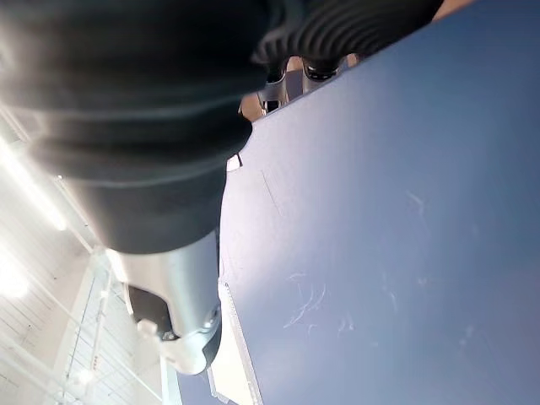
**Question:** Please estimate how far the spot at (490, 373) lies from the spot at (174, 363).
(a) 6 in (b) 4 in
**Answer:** (b)

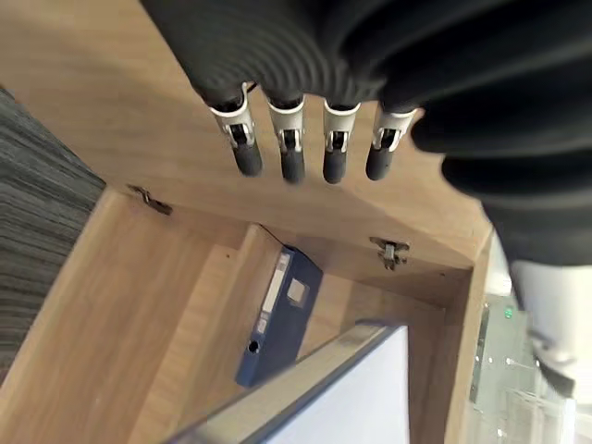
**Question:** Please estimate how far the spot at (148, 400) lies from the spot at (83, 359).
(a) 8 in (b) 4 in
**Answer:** (a)

